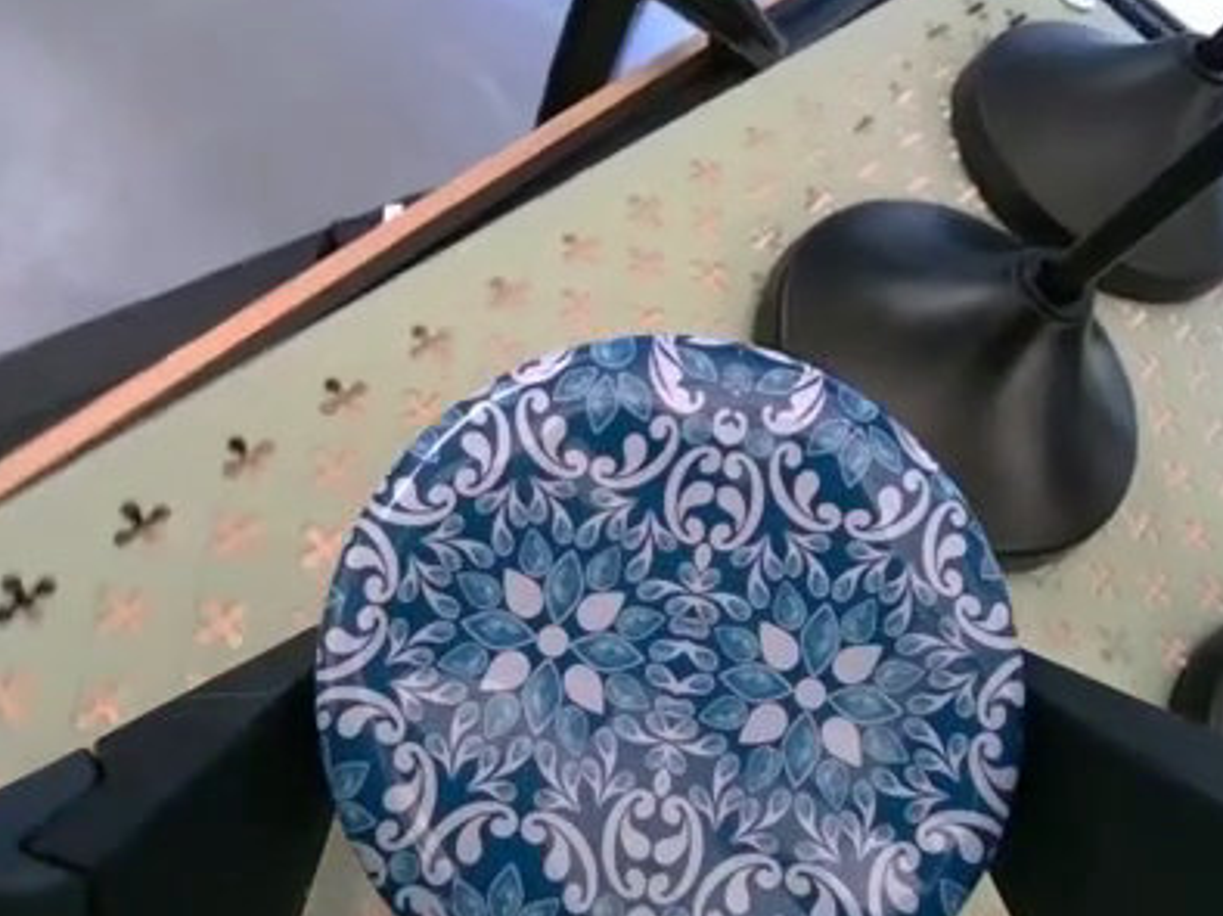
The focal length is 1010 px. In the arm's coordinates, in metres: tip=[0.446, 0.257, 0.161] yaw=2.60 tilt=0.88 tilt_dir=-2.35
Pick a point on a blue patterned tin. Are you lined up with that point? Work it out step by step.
Blue patterned tin: at (672, 684)
Going straight down, the gripper lands at: (642, 672)
Error right in the image ≈ -0.006 m, ignoring height (the point only appears right of the landing spot because of the viewpoint)
Error up in the image ≈ -0.008 m
Image right, in the arm's axes = (cos(yaw), sin(yaw)) = (cos(2.60), sin(2.60)) = (-0.857, 0.516)
Image up, in the arm's axes = (-sin(yaw), cos(yaw)) = (-0.516, -0.857)
Move = error right · image right + error up · image up = -0.006 · (-0.857, 0.516) + (-0.008) · (-0.516, -0.857) = (0.009, 0.004) m
Goal = tip + move = (0.446, 0.257) + (0.009, 0.004) = (0.455, 0.261) m
Distance to move = √(0.009² + 0.004²) = 0.010 m
Lined up (within 0.02 m)? 0.010 < 0.02, so yes
